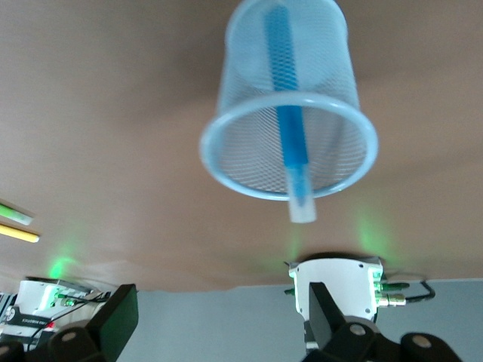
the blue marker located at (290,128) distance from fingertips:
101 mm.
